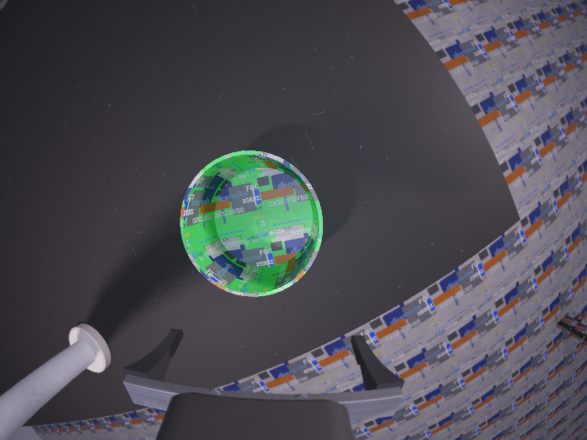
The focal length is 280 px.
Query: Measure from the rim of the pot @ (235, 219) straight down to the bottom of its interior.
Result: 7.0 cm.
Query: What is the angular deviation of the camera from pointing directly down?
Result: 7 deg.
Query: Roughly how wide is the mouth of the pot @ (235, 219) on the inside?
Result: 12.5 cm.
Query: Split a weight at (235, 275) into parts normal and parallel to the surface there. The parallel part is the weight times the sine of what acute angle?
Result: 86 deg.
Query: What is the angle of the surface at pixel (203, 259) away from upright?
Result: 1 deg.
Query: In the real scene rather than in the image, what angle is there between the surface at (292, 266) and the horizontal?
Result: 83 deg.
